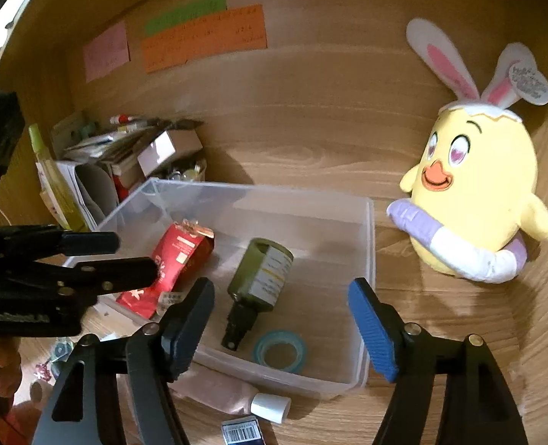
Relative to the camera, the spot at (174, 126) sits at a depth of 283 mm.
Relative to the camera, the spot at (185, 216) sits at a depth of 283 mm.
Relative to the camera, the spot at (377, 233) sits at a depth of 267 mm.
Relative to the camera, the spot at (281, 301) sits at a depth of 210 mm.
